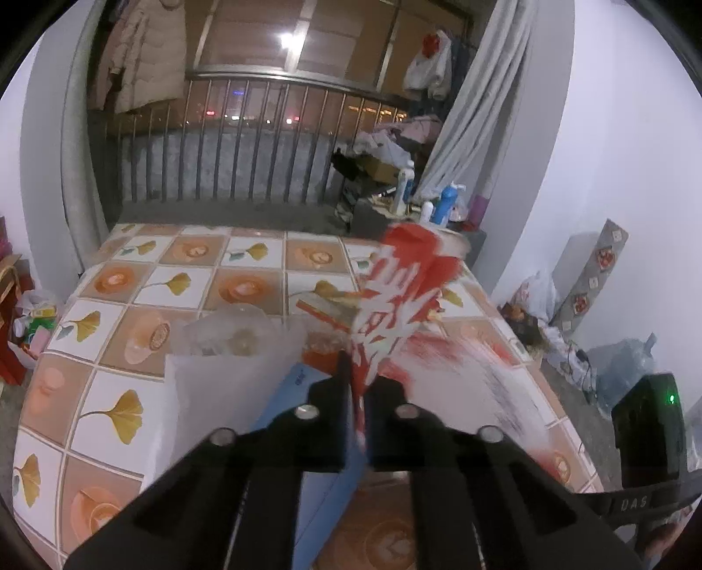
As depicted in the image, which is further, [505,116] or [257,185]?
[257,185]

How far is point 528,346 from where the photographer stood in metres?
1.108

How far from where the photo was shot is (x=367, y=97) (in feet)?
5.788

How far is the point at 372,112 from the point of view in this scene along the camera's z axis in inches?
73.19

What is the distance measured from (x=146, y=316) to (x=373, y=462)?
29.6 centimetres

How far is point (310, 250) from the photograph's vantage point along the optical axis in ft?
1.442

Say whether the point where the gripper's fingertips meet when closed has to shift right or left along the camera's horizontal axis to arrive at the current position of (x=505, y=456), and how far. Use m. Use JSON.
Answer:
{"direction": "right", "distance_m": 0.040}

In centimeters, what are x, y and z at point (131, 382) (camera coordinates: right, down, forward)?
(-19.9, 7.8, 17.4)

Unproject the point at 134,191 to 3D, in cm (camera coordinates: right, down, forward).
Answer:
(-182.8, -88.3, 159.7)

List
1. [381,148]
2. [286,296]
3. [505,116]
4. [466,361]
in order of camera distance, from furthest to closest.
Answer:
[381,148]
[505,116]
[286,296]
[466,361]

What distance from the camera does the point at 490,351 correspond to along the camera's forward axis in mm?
317

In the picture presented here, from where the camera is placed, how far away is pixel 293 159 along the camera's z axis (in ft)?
6.371

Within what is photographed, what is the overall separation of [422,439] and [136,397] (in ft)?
0.766

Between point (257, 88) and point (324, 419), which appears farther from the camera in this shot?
point (257, 88)

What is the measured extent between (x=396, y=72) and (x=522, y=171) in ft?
5.259

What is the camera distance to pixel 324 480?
0.394 feet

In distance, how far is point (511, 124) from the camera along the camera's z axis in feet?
3.262

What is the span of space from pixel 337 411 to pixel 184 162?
7.665 ft

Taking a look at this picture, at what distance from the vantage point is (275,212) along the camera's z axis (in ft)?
6.276

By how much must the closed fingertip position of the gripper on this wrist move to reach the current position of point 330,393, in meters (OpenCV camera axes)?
(-0.007, -0.002, -0.043)

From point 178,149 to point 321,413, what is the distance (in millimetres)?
2344

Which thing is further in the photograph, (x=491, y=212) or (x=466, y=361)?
(x=491, y=212)

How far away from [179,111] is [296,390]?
229.2cm

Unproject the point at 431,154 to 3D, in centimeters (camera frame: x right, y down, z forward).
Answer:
(40.8, -72.4, 120.4)

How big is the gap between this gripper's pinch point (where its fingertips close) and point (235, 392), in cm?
11.5

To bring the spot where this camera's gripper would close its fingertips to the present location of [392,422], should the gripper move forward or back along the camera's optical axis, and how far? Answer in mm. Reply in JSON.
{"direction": "back", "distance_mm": 57}

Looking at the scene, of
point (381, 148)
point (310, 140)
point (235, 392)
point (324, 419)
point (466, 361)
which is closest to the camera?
point (324, 419)
